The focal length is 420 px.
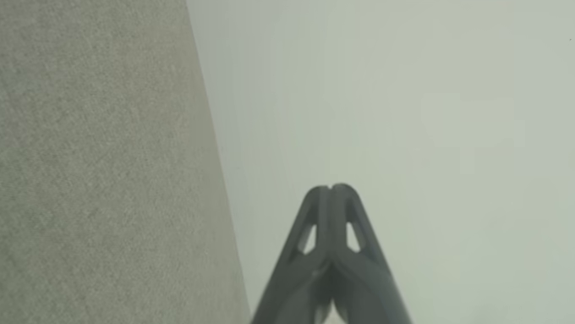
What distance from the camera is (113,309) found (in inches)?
9.77

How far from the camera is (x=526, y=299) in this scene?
71.8 centimetres

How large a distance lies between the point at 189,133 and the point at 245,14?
0.941 feet

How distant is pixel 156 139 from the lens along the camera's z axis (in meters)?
0.296

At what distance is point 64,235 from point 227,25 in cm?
43.5

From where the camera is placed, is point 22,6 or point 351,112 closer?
point 22,6

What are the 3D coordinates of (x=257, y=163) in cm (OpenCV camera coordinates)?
(-4.8, 0.2, 70.6)

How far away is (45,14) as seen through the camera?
0.201 metres

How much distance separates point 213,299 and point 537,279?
0.611 m

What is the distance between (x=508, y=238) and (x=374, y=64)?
0.388m

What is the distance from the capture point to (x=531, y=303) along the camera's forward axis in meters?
0.718

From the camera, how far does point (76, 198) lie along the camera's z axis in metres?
0.220

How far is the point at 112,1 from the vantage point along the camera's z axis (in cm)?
24.9

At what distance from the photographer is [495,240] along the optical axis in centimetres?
67.7

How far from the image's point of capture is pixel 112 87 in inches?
9.77

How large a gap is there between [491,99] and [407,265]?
35.6 cm

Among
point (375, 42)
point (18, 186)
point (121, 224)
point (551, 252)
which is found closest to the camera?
point (18, 186)

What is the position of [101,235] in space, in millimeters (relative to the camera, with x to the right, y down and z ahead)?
(-99, 40, 238)

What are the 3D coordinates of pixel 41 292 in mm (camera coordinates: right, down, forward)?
(-110, 58, 199)

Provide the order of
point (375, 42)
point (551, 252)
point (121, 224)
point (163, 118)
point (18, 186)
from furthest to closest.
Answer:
point (551, 252)
point (375, 42)
point (163, 118)
point (121, 224)
point (18, 186)

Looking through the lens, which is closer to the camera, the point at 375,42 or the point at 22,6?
the point at 22,6

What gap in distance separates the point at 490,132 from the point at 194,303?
48.4 centimetres

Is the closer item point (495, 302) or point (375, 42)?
point (375, 42)
